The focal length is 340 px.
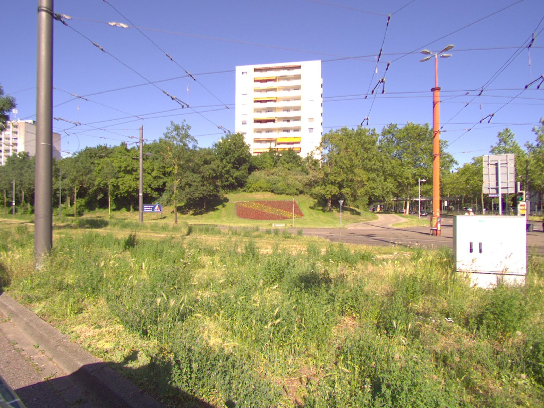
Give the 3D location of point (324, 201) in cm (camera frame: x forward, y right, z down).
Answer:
(5249, 802, -38)

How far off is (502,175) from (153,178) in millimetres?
45350

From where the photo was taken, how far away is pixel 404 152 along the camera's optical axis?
72.5 meters

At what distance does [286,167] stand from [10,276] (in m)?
53.9

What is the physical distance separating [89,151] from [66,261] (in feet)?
196

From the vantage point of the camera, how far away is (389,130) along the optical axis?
74.3 metres

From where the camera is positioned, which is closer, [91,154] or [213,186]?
[213,186]

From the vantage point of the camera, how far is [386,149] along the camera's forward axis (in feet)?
241

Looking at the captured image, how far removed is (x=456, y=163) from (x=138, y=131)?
66085 millimetres

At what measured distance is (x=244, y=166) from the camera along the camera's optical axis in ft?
176

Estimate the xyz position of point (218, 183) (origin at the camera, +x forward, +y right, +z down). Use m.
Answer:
(55.24, -8.90, -3.22)

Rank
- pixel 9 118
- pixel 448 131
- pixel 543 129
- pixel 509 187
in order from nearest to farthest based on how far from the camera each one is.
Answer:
pixel 9 118 → pixel 448 131 → pixel 509 187 → pixel 543 129

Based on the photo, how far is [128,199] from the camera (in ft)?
207

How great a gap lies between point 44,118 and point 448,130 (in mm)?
24386

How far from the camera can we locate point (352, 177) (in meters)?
46.1

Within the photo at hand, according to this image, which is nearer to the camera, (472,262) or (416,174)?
(472,262)

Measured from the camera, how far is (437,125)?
79.8 feet

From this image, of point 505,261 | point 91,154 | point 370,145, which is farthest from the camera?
point 370,145

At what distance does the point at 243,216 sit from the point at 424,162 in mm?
43065

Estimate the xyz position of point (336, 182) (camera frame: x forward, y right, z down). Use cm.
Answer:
(4432, 830, -270)

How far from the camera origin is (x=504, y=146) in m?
54.7

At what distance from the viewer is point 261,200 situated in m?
51.6

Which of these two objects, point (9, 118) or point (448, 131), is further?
point (448, 131)
